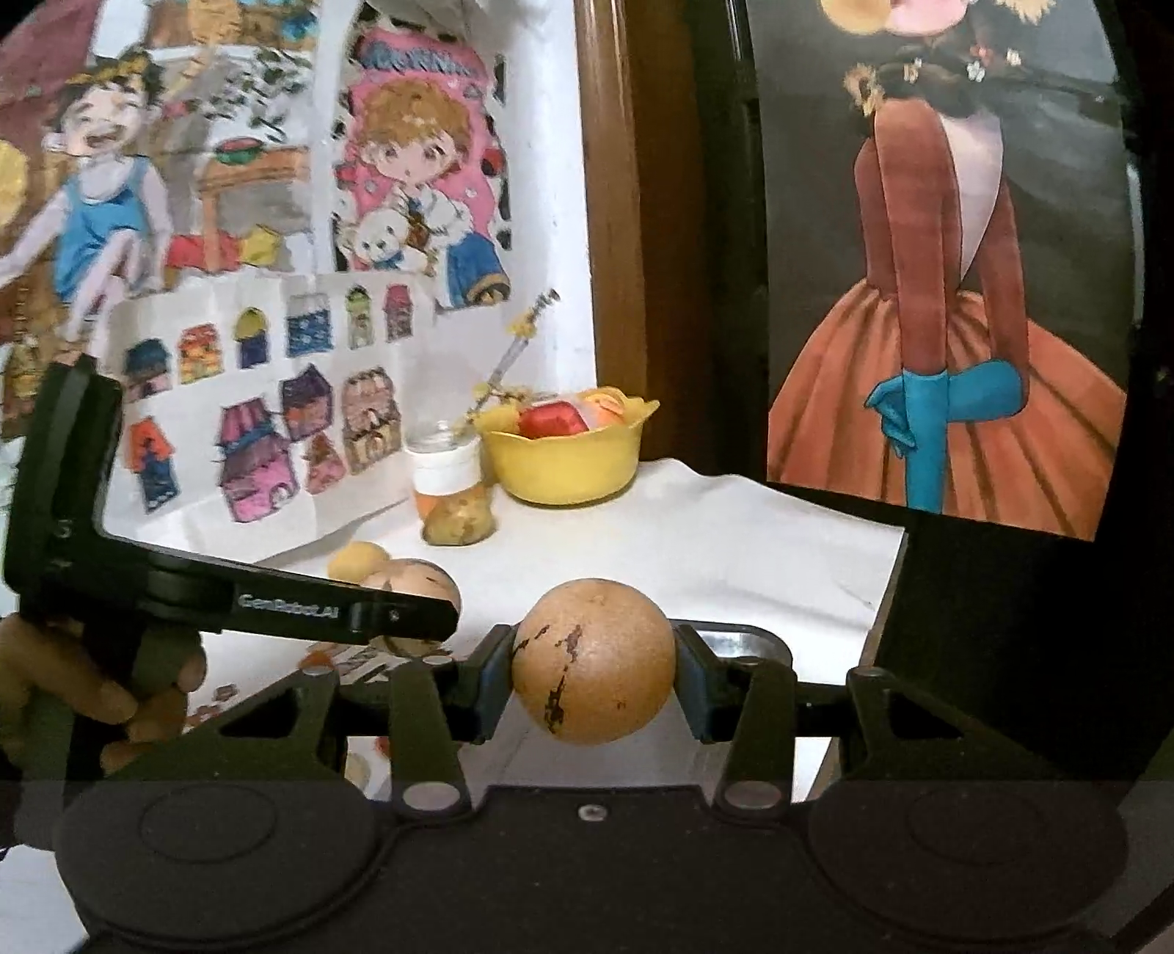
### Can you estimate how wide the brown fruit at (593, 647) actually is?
37 millimetres

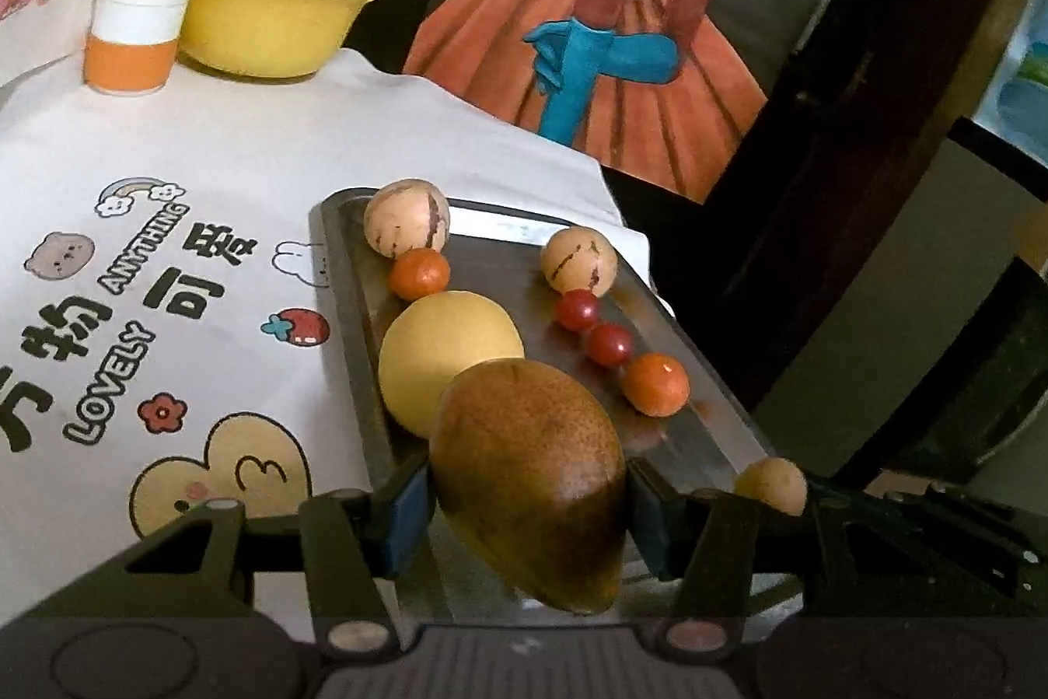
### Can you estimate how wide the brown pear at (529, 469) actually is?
46 millimetres

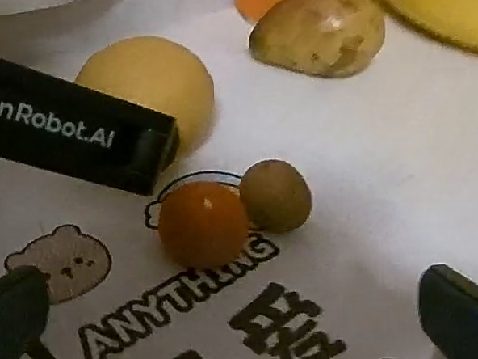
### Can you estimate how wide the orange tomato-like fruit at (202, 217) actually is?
33 millimetres

